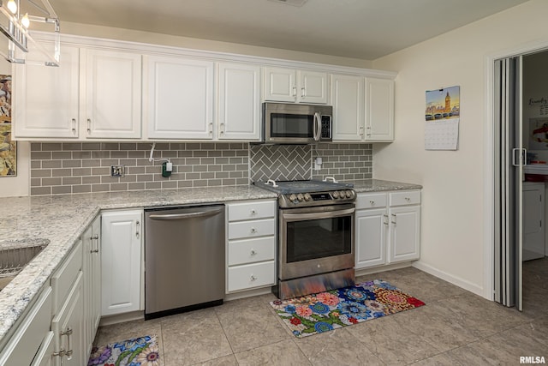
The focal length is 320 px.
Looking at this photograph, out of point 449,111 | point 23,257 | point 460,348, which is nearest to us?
point 23,257

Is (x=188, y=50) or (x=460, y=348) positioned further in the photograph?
(x=188, y=50)

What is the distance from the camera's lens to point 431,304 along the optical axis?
8.70 ft

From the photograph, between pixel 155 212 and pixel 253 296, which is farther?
pixel 253 296

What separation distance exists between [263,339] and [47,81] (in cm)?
245

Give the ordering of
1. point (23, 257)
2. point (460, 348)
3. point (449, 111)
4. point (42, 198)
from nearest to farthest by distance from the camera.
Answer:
point (23, 257) → point (460, 348) → point (42, 198) → point (449, 111)

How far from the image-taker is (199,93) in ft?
9.07

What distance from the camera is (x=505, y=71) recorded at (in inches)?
103

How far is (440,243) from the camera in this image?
3236 millimetres

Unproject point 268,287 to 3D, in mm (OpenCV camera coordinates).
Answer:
(-51, 949, 2871)

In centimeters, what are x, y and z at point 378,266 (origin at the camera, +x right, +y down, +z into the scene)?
(109, 87, 329)

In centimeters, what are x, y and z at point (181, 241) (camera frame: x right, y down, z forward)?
(-71, 44, 241)

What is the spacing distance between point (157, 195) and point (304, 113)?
1.56 metres

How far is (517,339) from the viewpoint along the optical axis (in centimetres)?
213

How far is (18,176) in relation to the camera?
2555mm

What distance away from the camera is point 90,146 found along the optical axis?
9.07 ft

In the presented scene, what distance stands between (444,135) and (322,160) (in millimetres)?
1279

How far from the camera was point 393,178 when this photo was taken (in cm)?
379

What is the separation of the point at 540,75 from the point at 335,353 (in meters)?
4.32

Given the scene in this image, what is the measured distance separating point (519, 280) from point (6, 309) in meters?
3.24

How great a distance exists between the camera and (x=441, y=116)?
3125mm

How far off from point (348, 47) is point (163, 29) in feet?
6.26
